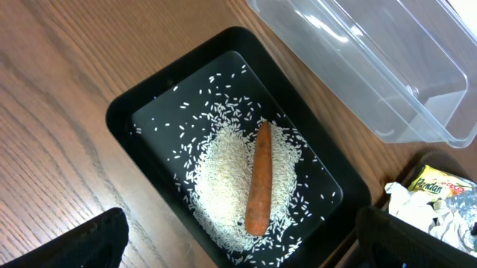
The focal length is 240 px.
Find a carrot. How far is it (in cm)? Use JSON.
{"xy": [258, 204], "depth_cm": 26.4}
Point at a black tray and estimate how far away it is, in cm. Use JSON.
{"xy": [232, 53], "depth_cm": 30.6}
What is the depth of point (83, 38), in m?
0.271
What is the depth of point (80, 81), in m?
0.265
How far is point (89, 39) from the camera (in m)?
0.273
